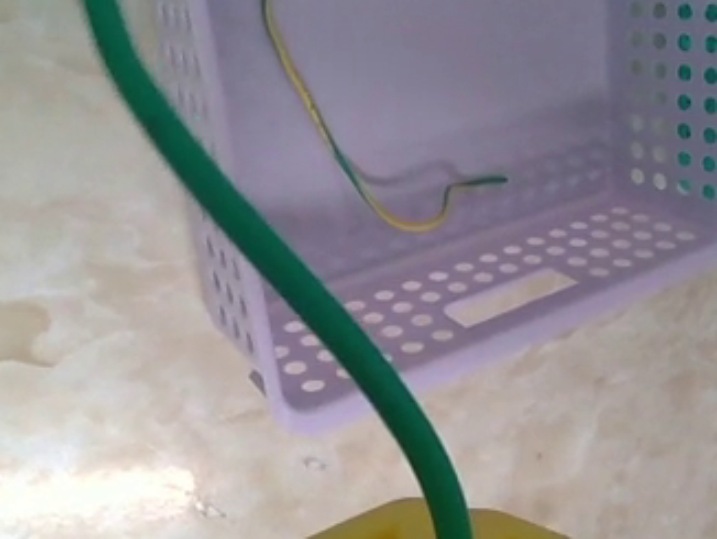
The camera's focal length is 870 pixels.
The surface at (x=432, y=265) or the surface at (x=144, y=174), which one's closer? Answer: surface at (x=144, y=174)
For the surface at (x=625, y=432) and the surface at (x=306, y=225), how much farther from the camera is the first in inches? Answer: 6.2
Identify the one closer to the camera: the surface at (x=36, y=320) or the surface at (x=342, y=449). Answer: surface at (x=36, y=320)
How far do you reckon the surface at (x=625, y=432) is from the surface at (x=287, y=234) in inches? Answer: 11.2
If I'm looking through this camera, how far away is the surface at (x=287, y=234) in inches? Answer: 15.1
